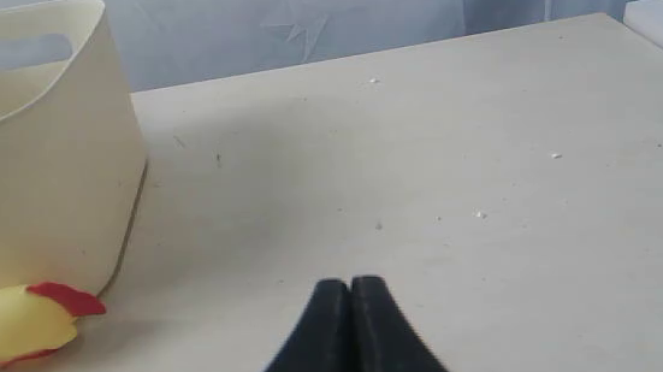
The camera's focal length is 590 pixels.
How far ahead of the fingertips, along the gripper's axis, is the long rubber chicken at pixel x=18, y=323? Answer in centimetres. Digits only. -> 18.7
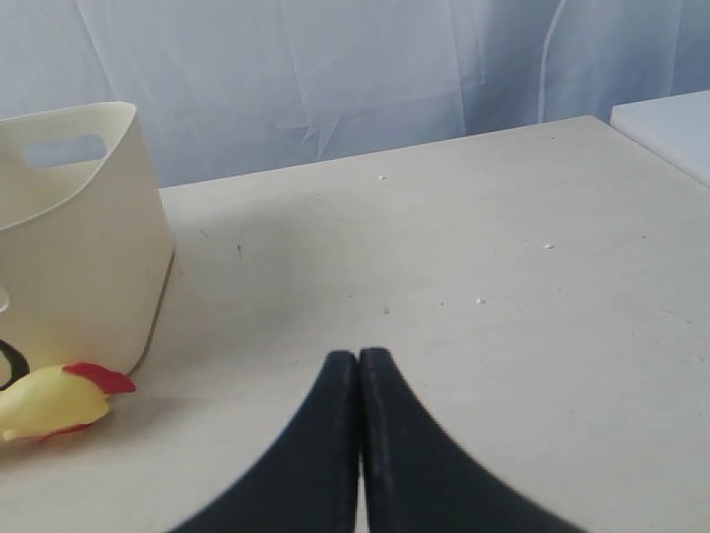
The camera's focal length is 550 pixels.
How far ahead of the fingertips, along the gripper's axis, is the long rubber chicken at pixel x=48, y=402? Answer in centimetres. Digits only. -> 18.5
